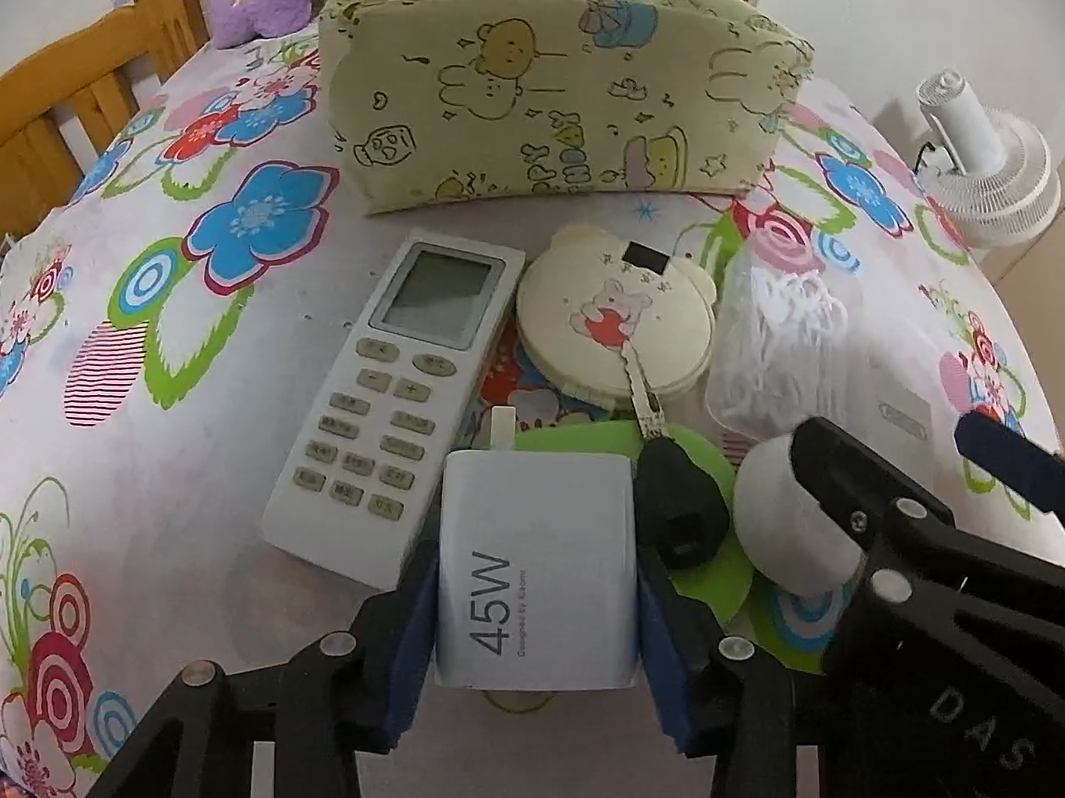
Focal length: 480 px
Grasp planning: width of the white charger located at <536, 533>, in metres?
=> Around 0.044 m.
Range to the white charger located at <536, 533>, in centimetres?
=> Around 10.6 cm.
